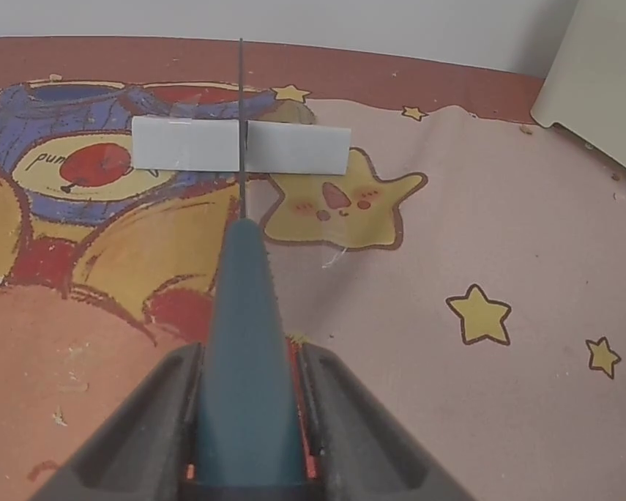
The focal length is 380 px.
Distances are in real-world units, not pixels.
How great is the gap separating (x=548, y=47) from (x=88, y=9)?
17.67 inches

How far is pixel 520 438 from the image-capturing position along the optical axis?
0.438ft

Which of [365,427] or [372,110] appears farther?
[372,110]

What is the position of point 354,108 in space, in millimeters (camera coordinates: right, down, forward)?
(30, -96, 251)

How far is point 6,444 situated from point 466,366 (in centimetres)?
16.7

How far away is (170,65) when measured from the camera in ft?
0.866

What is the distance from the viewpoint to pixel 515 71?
33.4cm

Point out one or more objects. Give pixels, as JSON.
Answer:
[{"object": "knife", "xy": [241, 329]}]

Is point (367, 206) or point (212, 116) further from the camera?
point (212, 116)

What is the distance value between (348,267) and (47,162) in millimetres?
174

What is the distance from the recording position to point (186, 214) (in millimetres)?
173

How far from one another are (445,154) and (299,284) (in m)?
0.136

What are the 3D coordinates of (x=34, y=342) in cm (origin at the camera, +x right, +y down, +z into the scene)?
(-10.3, 4.0, 12.4)

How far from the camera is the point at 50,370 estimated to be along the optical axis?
0.393 ft

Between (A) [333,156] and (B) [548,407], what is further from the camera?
(A) [333,156]

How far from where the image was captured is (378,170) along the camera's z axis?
212 mm

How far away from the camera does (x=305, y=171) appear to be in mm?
199

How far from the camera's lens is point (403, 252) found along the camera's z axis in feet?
0.589
